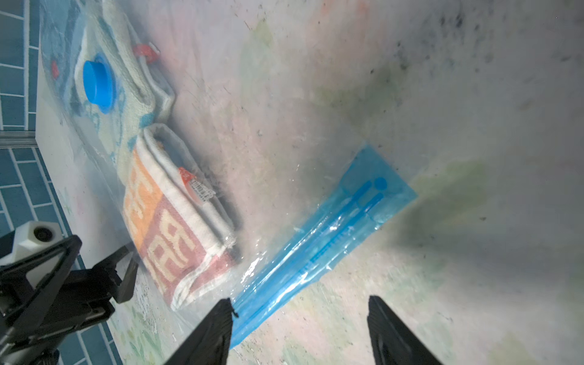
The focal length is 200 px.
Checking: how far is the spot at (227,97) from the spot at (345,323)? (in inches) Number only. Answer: 7.1
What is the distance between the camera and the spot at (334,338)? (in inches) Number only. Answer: 5.9
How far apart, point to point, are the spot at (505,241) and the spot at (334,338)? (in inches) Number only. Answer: 4.7
